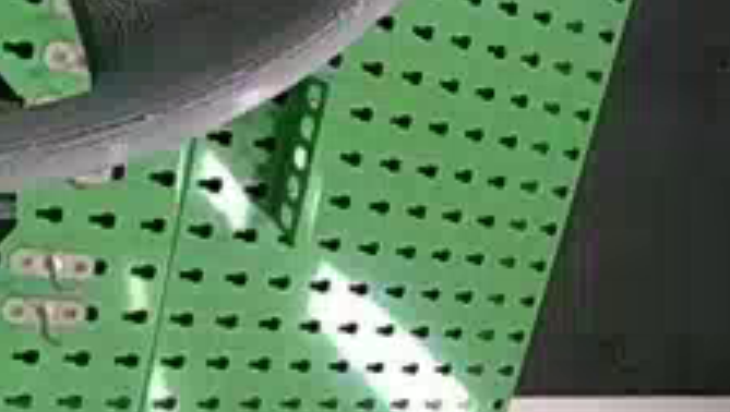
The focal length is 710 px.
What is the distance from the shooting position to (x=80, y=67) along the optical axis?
62.2 centimetres

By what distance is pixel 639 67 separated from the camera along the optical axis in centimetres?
100.5

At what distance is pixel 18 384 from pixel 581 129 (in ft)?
2.309

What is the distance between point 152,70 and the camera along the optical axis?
131 millimetres

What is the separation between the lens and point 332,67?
734 mm

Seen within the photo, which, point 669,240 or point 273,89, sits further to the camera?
point 669,240

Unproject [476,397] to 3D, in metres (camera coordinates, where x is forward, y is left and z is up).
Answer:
(0.960, -0.143, -0.249)

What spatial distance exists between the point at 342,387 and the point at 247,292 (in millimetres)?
184

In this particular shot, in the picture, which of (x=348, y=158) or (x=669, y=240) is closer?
(x=348, y=158)

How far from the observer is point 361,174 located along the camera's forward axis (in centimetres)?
78.5

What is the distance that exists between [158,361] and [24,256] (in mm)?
183

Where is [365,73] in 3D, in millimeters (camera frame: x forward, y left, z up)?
(751, 1, 142)

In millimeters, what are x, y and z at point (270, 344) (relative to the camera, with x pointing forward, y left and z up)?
(799, 108, -155)

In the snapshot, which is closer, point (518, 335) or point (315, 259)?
point (315, 259)

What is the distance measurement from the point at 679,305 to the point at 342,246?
67.5 cm

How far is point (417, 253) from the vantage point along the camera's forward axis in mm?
850

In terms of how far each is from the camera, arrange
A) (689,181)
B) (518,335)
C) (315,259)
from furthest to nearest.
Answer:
(689,181), (518,335), (315,259)

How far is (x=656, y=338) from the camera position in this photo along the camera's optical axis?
1.205 m

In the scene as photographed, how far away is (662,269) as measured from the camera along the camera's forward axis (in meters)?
1.159

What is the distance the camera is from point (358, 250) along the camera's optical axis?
32.02 inches

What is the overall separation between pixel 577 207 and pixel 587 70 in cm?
23.8

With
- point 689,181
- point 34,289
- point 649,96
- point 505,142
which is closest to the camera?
point 34,289

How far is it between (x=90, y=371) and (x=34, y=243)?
0.151 metres
